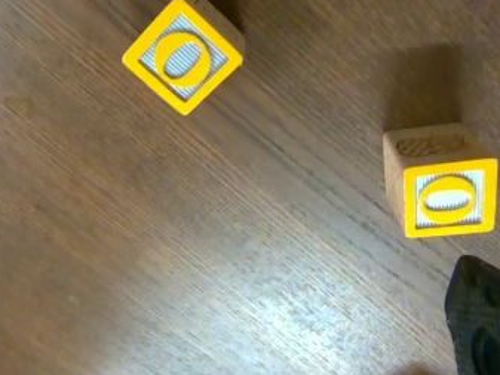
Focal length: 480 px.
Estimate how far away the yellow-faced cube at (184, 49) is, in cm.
16.2
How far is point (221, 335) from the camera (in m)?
0.25
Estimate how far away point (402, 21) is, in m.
0.18
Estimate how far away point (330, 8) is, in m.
0.18
